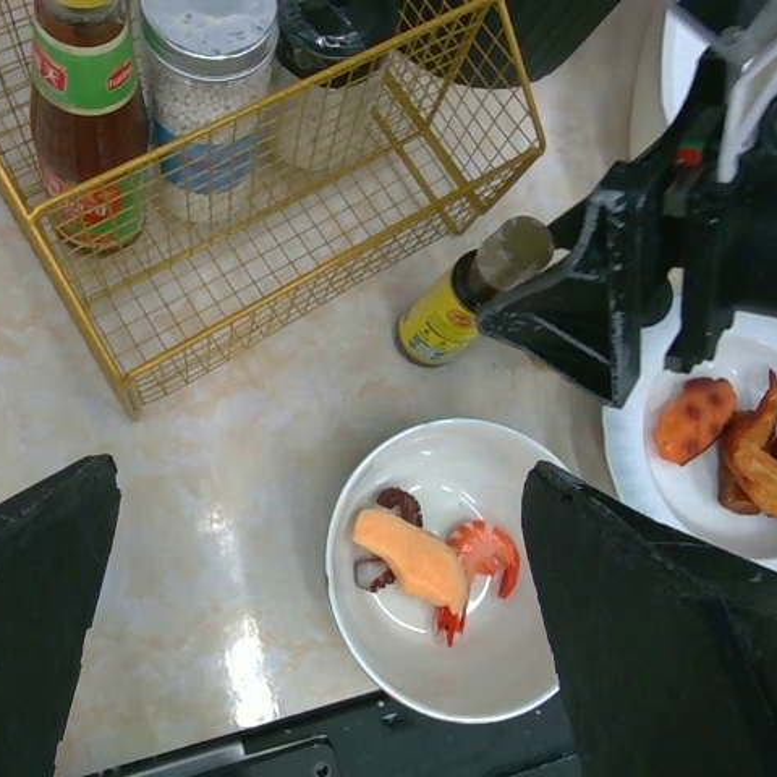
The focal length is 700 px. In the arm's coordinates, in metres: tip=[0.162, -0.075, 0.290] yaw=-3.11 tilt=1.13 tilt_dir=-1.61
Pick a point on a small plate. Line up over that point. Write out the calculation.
Small plate: at (455, 460)
Going straight down, the gripper lands at: (240, 536)
Gap right in the image: about 0.122 m
Gap up in the image: about 0.043 m
Image right, in the arm's axes = (cos(yaw), sin(yaw)) = (cos(-3.11), sin(-3.11)) = (-1.000, -0.032)
Image up, in the arm's axes = (-sin(yaw), cos(yaw)) = (0.032, -1.000)
Move = gap right * image right + gap up * image up = 0.122 * (-1.000, -0.032) + 0.043 * (0.032, -1.000) = (-0.121, -0.047) m
Goal = tip + move = (0.162, -0.075) + (-0.121, -0.047) = (0.041, -0.122) m
Length of the move = sqrt((-0.121)^2 + (-0.047)^2) = 0.130 m
Lined up before moving (within 0.02 m)? 0.130 >= 0.02, so no
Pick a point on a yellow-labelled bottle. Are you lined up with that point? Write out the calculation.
Yellow-labelled bottle: at (436, 327)
Going straight down, the gripper lands at: (240, 536)
Gap right in the image: about 0.106 m
Gap up in the image: about 0.116 m
Image right, in the arm's axes = (cos(yaw), sin(yaw)) = (cos(-3.11), sin(-3.11)) = (-1.000, -0.032)
Image up, in the arm's axes = (-sin(yaw), cos(yaw)) = (0.032, -1.000)
Move = gap right * image right + gap up * image up = 0.106 * (-1.000, -0.032) + 0.116 * (0.032, -1.000) = (-0.102, -0.119) m
Goal = tip + move = (0.162, -0.075) + (-0.102, -0.119) = (0.060, -0.194) m
Length of the move = sqrt((-0.102)^2 + (-0.119)^2) = 0.157 m
Lined up (within 0.02 m)? 0.157 >= 0.02, so no
